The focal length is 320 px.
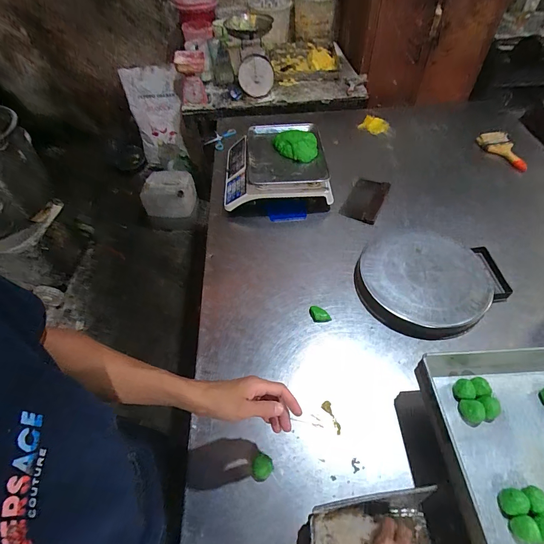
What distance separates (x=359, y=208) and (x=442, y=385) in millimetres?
561

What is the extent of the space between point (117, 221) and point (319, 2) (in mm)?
1933

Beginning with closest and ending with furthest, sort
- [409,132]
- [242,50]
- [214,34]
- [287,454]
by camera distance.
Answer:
[287,454], [409,132], [242,50], [214,34]

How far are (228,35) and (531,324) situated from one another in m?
1.85

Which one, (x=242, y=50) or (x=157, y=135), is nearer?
(x=242, y=50)

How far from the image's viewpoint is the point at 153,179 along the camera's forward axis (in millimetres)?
2029

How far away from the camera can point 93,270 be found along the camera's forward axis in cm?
190.5

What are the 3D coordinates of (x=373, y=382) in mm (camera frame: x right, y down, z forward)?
(215, 234, 674)

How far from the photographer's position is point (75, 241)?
6.310ft

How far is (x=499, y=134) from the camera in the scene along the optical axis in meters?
1.12

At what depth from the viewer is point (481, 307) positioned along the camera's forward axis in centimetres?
71.4

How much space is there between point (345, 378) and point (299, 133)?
2.515ft

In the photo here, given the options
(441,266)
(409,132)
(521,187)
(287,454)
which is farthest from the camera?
(409,132)

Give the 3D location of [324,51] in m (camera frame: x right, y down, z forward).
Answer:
(0.338, -1.414, 2.052)

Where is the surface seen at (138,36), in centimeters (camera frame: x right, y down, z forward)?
(-90.5, -159.1, 216.2)

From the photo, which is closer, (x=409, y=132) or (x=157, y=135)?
(x=409, y=132)

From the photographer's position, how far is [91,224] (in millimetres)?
2040

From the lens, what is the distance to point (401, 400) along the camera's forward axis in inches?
25.49

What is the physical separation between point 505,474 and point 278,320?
486 mm

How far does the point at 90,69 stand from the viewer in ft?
7.49

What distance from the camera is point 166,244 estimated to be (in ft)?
6.53

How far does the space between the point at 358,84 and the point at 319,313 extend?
1540 millimetres

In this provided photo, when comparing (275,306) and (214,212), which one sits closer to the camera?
(275,306)
